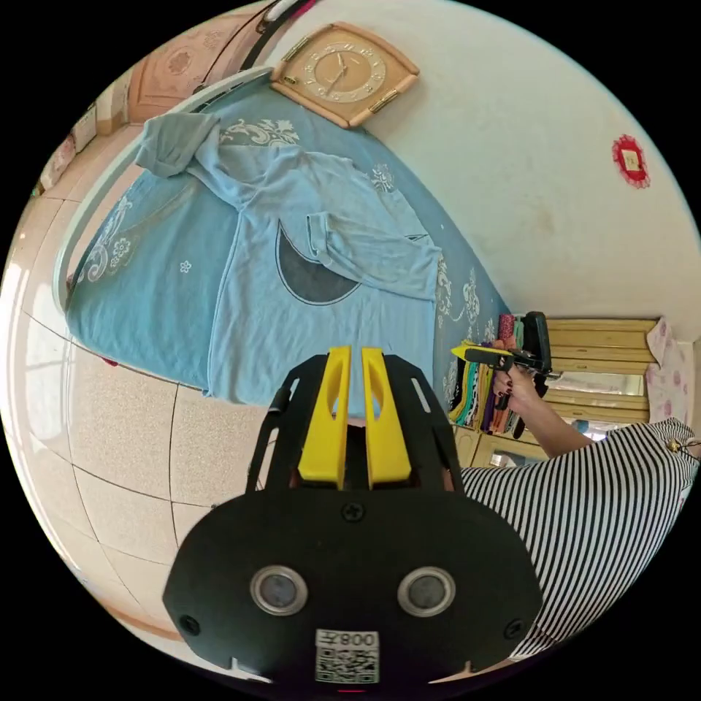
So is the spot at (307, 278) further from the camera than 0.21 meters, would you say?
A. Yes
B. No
A
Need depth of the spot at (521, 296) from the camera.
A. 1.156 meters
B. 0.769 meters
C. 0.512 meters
A
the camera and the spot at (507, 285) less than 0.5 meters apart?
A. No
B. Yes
A
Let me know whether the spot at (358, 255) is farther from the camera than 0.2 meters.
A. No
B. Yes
B
